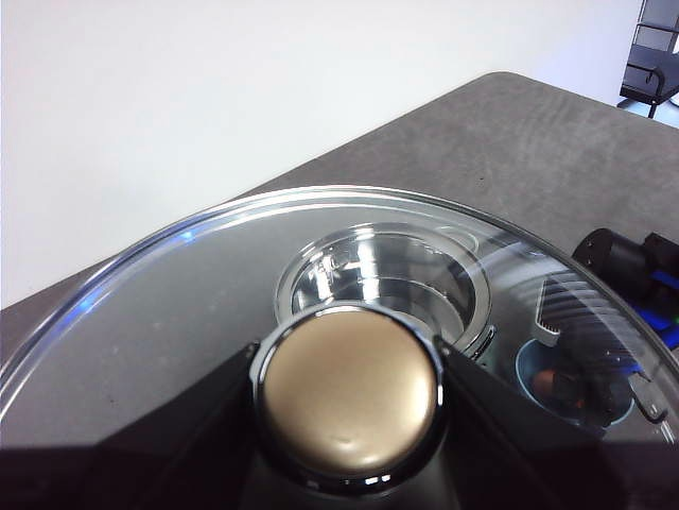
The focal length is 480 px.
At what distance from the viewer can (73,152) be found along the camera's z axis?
705 millimetres

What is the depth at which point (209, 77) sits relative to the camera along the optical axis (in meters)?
0.771

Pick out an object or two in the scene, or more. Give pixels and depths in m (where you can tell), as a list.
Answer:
- open steamer (382, 276)
- plate (536, 367): 0.178 m
- glass lid (160, 320)

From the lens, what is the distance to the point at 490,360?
179mm

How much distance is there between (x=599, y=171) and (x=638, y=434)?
79.4cm

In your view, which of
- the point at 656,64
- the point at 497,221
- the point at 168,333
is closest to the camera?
the point at 168,333

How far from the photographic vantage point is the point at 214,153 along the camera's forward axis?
0.847 metres

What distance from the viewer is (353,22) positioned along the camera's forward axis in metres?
0.879

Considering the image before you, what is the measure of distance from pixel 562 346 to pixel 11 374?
0.636 ft

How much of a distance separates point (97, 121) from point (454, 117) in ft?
2.249

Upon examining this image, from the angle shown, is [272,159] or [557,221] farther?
[272,159]

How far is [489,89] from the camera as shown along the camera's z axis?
3.621ft

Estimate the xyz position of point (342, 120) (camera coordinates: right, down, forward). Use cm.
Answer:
(-1.0, -27.4, 97.8)

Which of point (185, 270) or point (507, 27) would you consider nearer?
point (185, 270)

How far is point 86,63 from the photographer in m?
0.658

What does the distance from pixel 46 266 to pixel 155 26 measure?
0.405m

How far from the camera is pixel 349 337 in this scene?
10.9cm

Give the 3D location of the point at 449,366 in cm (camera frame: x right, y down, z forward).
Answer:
(2.4, 2.6, 11.3)
